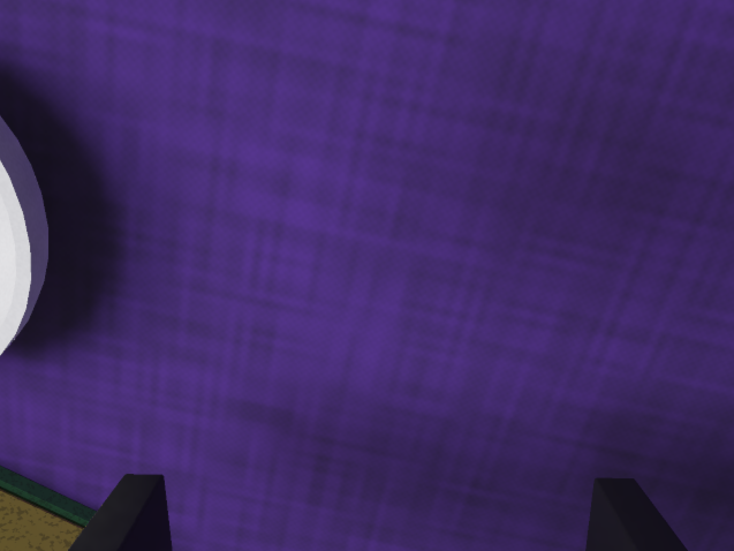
Which one is more in the foreground, pixel (x=40, y=368) or pixel (x=384, y=98)?
=> pixel (x=384, y=98)
How far does pixel (x=356, y=538) sit from pixel (x=220, y=323)?
=> 7.7 centimetres
depth from camera for pixel (x=356, y=538)
=> 17.3 centimetres
Along the viewing direction, how far away is pixel (x=605, y=95)?
=> 12.1 centimetres
How far does the camera sit from pixel (x=220, y=323)?
=> 14.9 centimetres
